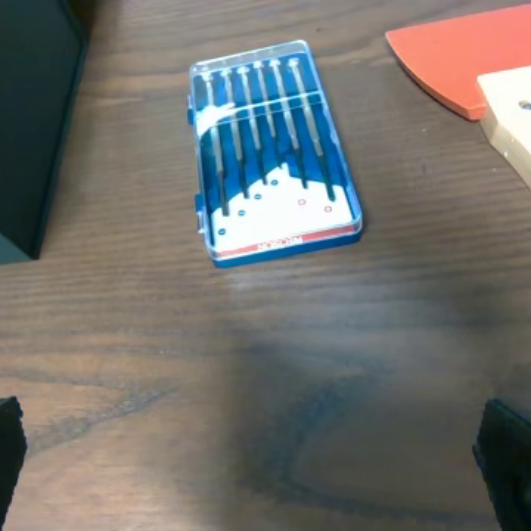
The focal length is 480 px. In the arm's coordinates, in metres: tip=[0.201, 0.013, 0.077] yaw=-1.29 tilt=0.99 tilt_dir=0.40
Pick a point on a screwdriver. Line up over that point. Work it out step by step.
Screwdriver: at (295, 61)
Spot straight below the gripper: (290, 492)
Offset right in the picture ≈ 0.012 m
Offset up in the picture ≈ 0.222 m
Picture right, in the arm's axes = (cos(yaw), sin(yaw)) = (cos(-1.29), sin(-1.29)) = (0.277, -0.961)
Picture up, in the arm's axes = (-sin(yaw), cos(yaw)) = (0.961, 0.277)
Move = offset right · picture right + offset up · picture up = 0.012 · (0.277, -0.961) + 0.222 · (0.961, 0.277) = (0.217, 0.050) m
Goal = tip + move = (0.201, 0.013) + (0.217, 0.050) = (0.418, 0.063) m
Distance to move = √(0.217² + 0.050²) = 0.223 m
Lined up before moving (within 0.02 m)? 0.223 ≥ 0.02, so no
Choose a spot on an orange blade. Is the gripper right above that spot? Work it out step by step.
Orange blade: at (505, 39)
Spot straight below the gripper: (290, 492)
Offset right in the picture ≈ 0.122 m
Offset up in the picture ≈ 0.214 m
Picture right, in the arm's axes = (cos(yaw), sin(yaw)) = (cos(-1.29), sin(-1.29)) = (0.277, -0.961)
Picture up, in the arm's axes = (-sin(yaw), cos(yaw)) = (0.961, 0.277)
Move = offset right · picture right + offset up · picture up = 0.122 · (0.277, -0.961) + 0.214 · (0.961, 0.277) = (0.239, -0.058) m
Goal = tip + move = (0.201, 0.013) + (0.239, -0.058) = (0.440, -0.045) m
Distance to move = √(0.239² + (-0.058)²) = 0.246 m
Lined up (within 0.02 m)? 0.246 ≥ 0.02, so no
